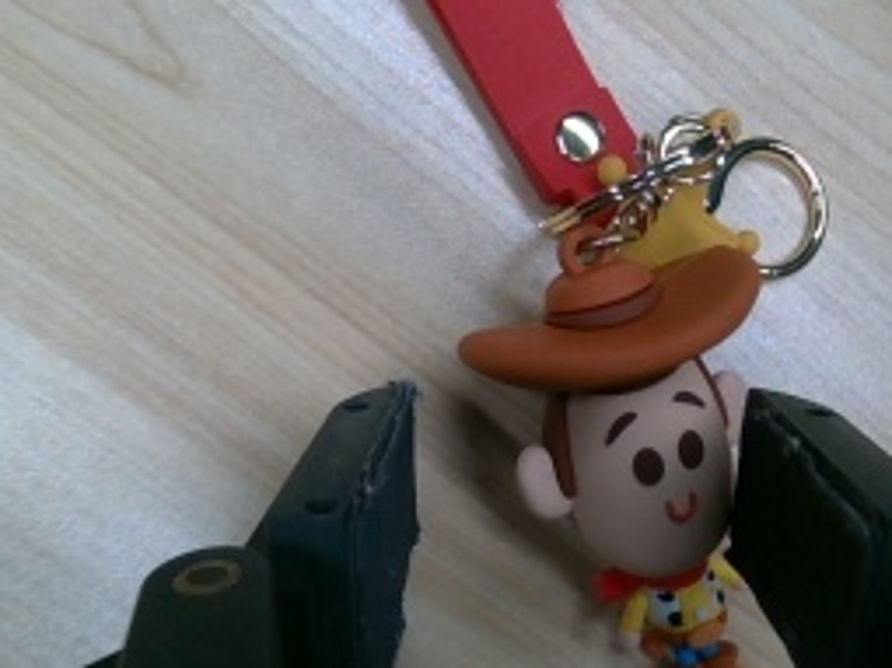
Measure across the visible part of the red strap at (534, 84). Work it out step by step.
True span ≈ 1.6 cm
Endpoints: (492, 108), (583, 57)
Span in pixels = √((583 − 492)² + (108 − 57)²) = 104 px
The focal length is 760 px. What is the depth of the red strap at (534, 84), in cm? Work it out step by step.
Distance = focal length × true span ÷ span in pixels = 760 × 1.6 ÷ 104 = 11.7 cm
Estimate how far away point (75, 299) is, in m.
0.107
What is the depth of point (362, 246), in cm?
11.5
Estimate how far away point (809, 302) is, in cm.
12.9
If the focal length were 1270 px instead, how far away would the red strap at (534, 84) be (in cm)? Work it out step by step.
Distance = focal length × true span ÷ span in pixels = 1270 × 1.6 ÷ 104 = 19.5 cm
